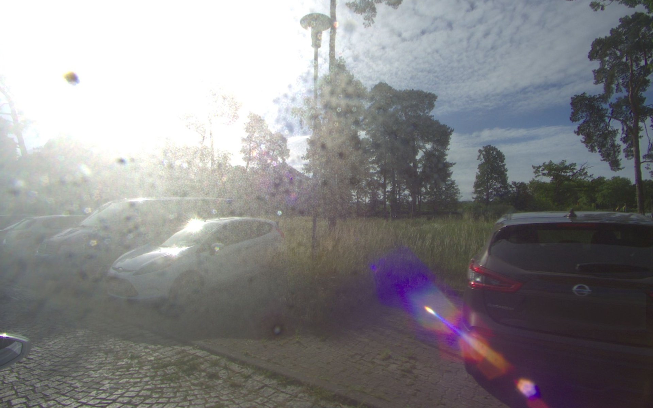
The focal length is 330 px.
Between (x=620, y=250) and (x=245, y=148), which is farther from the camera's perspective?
(x=245, y=148)

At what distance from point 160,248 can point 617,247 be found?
6.62 meters

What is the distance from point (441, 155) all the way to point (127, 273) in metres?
47.2

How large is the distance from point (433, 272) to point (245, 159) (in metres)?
65.0

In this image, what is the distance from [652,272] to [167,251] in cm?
636

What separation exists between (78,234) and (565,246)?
325 inches

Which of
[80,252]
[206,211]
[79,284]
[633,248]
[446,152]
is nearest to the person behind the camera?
[633,248]

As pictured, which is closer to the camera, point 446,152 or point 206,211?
point 206,211

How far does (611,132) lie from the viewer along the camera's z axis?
3639 centimetres

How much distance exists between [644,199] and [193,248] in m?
43.1

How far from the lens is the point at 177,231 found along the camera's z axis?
7285mm

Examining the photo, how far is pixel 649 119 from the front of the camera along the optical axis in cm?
3528

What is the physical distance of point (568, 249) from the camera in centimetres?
304

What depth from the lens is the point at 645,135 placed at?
35.8m

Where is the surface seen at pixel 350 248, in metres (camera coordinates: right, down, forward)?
(0.47, 0.73, 6.75)

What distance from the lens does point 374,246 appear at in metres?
7.65

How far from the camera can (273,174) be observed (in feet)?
216

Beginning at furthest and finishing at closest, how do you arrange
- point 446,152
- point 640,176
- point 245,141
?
point 245,141
point 446,152
point 640,176

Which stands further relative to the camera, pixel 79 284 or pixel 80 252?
pixel 79 284

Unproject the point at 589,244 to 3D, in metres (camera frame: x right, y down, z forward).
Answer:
(2.12, 0.27, 2.70)

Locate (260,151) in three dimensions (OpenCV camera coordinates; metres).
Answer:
(-13.49, -11.50, 67.93)

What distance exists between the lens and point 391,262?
7995mm

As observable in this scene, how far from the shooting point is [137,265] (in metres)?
5.65
